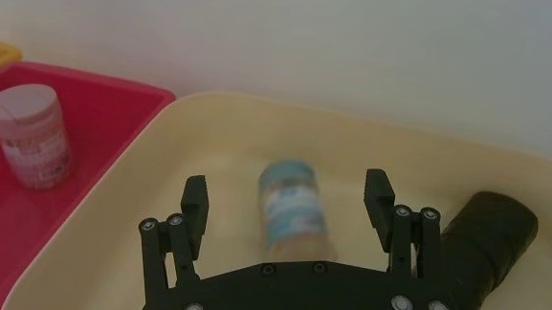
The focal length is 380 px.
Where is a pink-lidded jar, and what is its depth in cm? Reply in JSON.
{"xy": [24, 113], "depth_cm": 28.5}
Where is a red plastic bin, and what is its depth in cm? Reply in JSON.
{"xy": [11, 219], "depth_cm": 30.1}
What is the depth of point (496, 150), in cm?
30.6
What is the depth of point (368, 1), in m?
0.328
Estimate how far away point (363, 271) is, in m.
0.112
